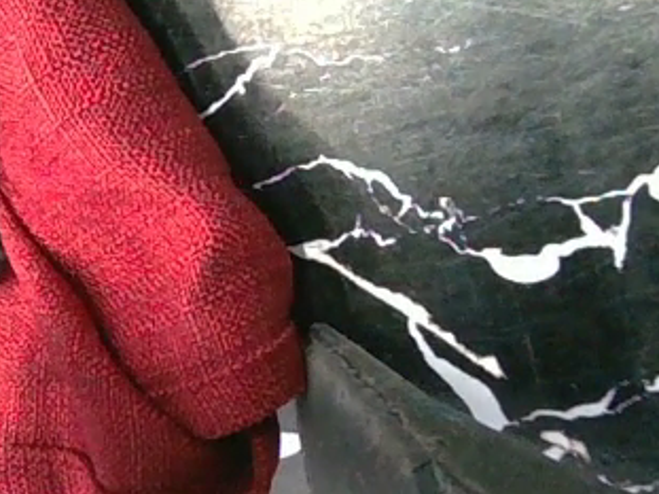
Give me the depth of the napkin @ 104,177. I need it in centimeters. 13.4 cm
So how far away from us is the spot at 179,215 in this picture, in centimeters? 13.3 cm
In this picture, how far from the camera is the spot at 460,71, in centimeters? 12.9 cm
From the camera, how far is the spot at 537,393, in centimeters? 14.0 cm
I need to know if the spot at 198,15 is closer than 7 cm to the camera. (Y/N) N
